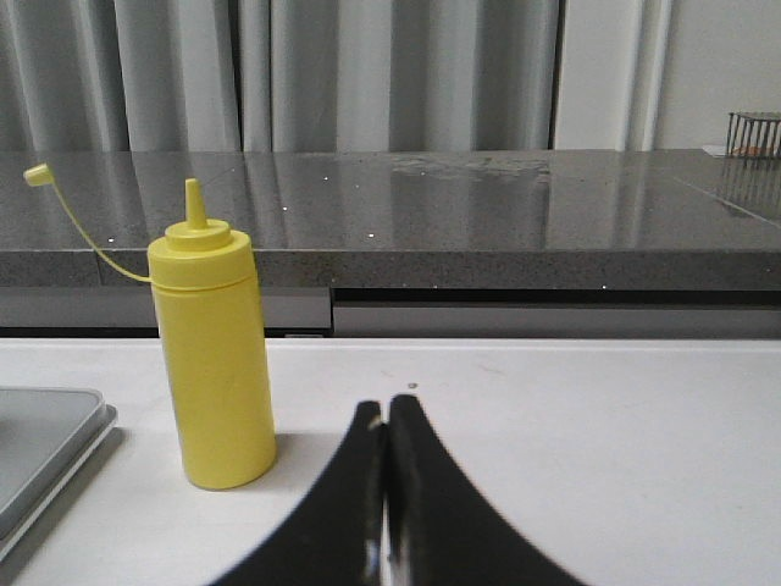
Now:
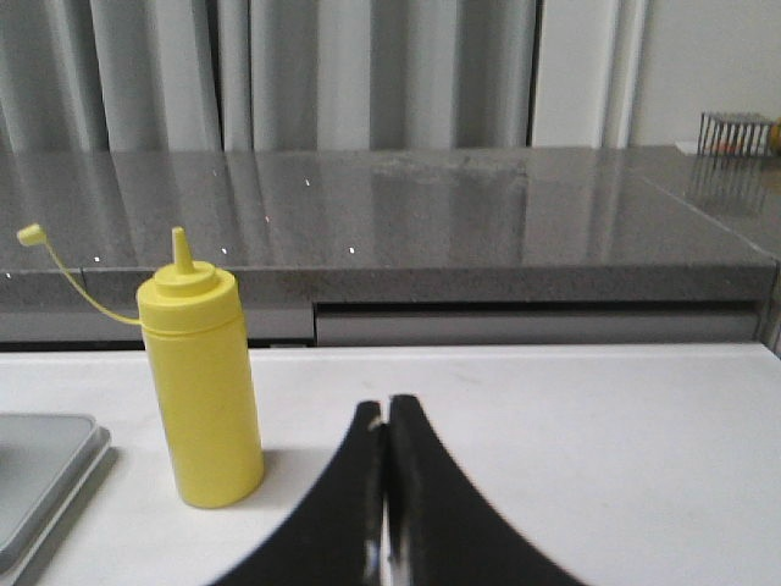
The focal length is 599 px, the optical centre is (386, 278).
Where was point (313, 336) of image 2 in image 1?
[330, 326]
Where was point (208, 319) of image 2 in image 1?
[220, 278]
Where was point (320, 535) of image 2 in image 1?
on the gripper
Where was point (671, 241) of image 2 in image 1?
[706, 230]
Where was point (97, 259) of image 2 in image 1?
[111, 240]
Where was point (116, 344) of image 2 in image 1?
[129, 332]
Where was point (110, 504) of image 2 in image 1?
[113, 483]
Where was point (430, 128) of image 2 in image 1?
[450, 131]
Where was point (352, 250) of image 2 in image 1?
[371, 236]
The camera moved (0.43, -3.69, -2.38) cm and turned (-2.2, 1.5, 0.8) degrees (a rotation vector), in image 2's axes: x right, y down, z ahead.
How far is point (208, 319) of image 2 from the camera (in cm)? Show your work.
In image 1: (220, 278)
Lens distortion: small
Corrected for the turn = (220, 278) rotated by (2.2, -1.5, -0.8) degrees = (203, 257)
Shift in y = 257 - 319 = -62 px
Pixels from centre = 257 - 278 = -21 px
Depth = (focal length * move down - pixels from centre * move ahead) / shift = (599 * (-3.69) - (-21) * (-2.38)) / (-62) = (-2210.31 - 49.98) / (-62) = -2260.29 / (-62) = 36.5 cm
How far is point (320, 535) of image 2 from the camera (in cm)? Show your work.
In image 1: it moves with the camera, so can't triangulate
Estimated depth ~ 7.0 cm
